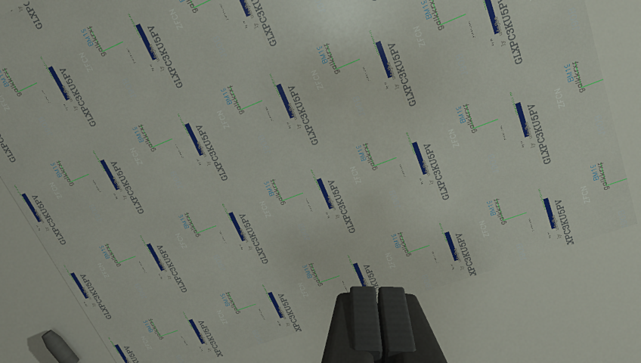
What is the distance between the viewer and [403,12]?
0.634 ft

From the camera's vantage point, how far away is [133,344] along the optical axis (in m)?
0.254

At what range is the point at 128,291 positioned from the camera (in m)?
0.244

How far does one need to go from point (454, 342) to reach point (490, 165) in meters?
0.102

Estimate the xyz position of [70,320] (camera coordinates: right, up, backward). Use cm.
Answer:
(-14.7, -8.2, -25.2)

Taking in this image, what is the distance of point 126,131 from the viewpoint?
0.713 ft

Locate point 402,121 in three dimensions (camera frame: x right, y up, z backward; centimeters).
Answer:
(4.0, 2.9, -20.7)

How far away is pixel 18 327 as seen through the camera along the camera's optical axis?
0.256 meters

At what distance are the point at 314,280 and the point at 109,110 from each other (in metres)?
0.138

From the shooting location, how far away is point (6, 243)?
0.789 ft

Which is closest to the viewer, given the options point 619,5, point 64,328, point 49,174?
point 619,5

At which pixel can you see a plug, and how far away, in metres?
(59, 348), 0.250 metres

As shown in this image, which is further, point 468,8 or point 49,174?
point 49,174

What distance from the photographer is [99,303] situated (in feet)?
0.812

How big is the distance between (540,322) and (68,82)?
275 mm

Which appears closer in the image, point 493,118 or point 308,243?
point 493,118

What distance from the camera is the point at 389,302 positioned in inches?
3.83

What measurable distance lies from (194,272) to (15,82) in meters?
0.132
